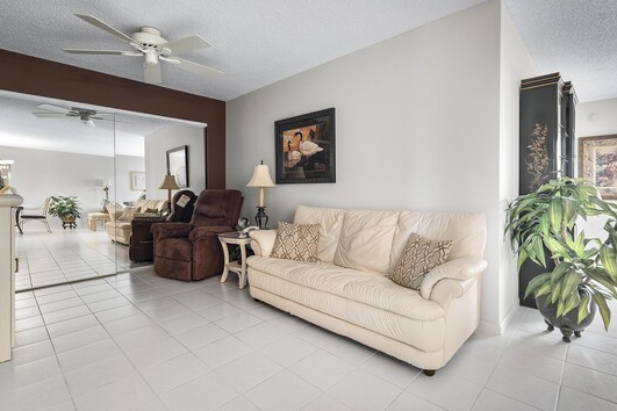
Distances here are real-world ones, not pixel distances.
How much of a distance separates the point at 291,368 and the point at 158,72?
2832 mm

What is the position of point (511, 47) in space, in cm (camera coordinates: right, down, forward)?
(178, -139, 254)

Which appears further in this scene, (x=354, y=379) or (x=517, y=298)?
(x=517, y=298)

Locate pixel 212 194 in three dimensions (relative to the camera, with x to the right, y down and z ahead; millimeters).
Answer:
(-1363, -166, 4355)

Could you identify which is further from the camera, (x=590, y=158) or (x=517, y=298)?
(x=590, y=158)

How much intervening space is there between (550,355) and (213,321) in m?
2.57

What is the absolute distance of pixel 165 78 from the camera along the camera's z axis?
4113mm

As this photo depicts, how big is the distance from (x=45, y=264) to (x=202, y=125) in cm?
284

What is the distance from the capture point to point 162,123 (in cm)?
471

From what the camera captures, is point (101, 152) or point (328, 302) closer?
point (328, 302)

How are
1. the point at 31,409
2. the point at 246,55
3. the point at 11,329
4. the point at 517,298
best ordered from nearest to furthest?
the point at 31,409
the point at 11,329
the point at 517,298
the point at 246,55

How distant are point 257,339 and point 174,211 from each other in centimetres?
308

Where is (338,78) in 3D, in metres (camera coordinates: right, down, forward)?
(0.35, -1.46, 3.41)

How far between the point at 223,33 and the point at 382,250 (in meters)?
2.55

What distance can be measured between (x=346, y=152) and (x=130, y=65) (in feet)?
9.23

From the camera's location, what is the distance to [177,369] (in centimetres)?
198

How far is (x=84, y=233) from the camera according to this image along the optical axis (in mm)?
4473

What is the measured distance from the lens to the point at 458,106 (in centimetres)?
250

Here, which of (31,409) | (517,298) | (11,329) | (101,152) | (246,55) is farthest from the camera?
(101,152)

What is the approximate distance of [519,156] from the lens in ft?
8.99

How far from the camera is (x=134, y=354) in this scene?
2.17 m

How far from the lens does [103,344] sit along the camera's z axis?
233 centimetres

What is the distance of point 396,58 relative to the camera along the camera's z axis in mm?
2879
